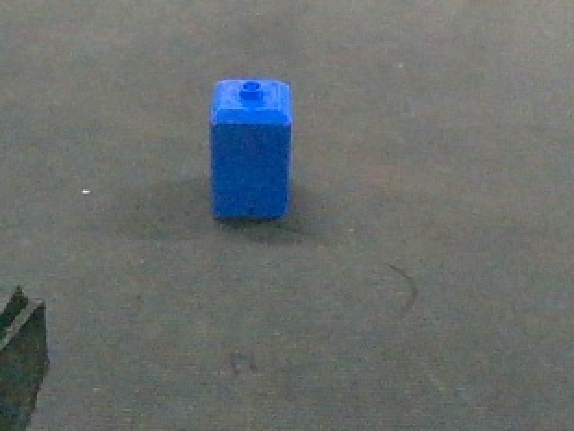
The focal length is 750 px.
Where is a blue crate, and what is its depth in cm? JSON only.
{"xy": [250, 117], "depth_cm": 41.7}
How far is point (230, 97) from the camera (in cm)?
43.1
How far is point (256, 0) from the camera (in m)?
0.766
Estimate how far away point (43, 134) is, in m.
0.526
